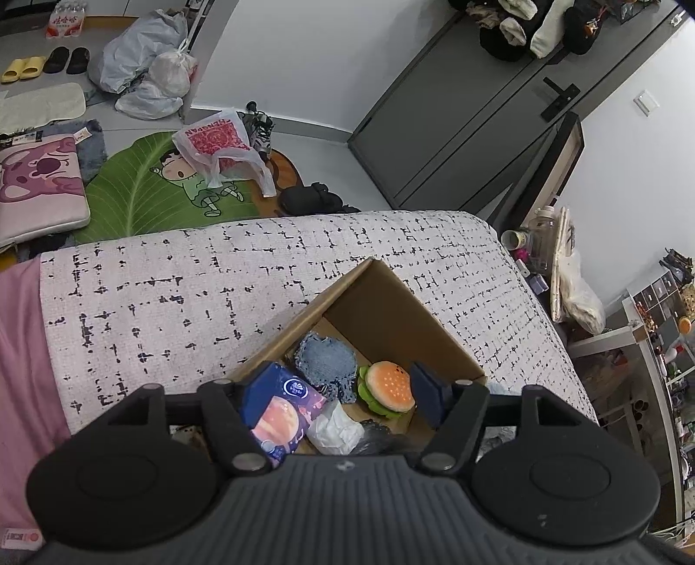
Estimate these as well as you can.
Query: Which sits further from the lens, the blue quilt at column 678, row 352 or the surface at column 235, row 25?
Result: blue quilt not found
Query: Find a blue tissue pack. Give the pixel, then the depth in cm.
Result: column 277, row 413, 21 centimetres
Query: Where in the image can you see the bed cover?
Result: column 173, row 296
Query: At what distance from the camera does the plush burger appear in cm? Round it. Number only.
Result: 28
